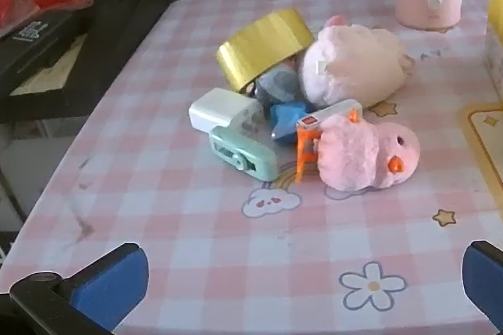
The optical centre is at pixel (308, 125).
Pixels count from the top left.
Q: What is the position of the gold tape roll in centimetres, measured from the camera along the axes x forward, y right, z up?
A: [41.9, -3.9, 7.4]
